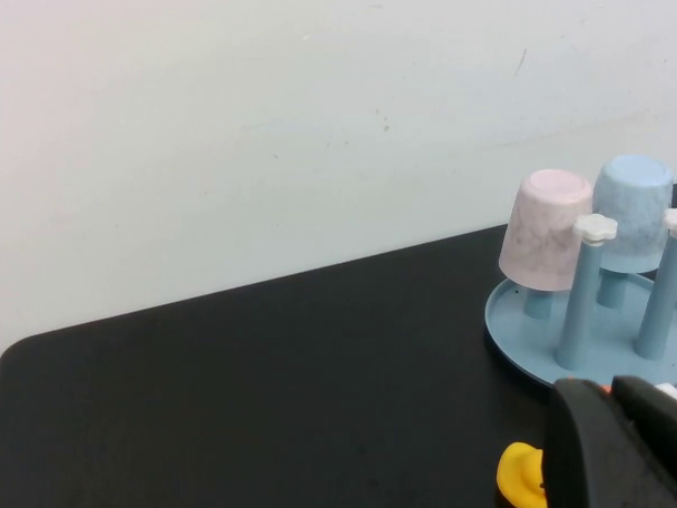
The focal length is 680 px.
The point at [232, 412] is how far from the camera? 54.9 cm
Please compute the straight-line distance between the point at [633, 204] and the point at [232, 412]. 37.6 cm
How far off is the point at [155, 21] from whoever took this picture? 54.5 cm
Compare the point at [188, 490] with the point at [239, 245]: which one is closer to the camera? The point at [188, 490]
